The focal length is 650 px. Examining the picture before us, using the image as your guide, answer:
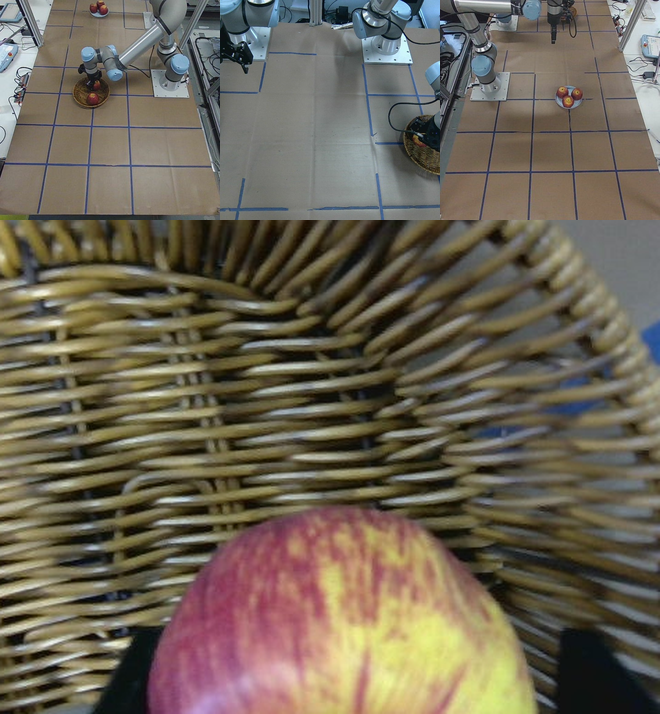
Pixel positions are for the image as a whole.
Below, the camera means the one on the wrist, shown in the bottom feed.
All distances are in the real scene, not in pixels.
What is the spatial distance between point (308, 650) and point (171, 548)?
0.086 metres

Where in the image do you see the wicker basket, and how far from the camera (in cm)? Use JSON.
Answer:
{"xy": [264, 312], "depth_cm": 16.9}

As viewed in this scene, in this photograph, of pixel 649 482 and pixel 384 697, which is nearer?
pixel 384 697

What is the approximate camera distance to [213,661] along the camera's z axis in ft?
0.359

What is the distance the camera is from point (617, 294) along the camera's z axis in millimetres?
173

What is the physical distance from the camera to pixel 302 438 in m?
0.175

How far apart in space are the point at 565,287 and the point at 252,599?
87 mm

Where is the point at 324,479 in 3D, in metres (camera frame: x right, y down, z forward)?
(-0.002, 0.004, 0.177)

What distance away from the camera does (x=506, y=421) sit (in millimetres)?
164

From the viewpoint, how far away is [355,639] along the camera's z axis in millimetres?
106

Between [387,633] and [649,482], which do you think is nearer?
[387,633]

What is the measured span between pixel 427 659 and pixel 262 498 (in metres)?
0.083

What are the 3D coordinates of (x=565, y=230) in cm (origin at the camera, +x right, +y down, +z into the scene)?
(6.0, -6.1, 16.6)

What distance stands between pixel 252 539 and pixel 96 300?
0.081 m

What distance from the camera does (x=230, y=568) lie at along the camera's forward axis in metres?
0.122

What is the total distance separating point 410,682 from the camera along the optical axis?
0.347 ft

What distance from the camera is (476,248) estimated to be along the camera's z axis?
5.81 inches

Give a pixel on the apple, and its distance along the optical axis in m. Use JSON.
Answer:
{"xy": [340, 645], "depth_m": 0.106}

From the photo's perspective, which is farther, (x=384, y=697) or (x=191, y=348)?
(x=191, y=348)
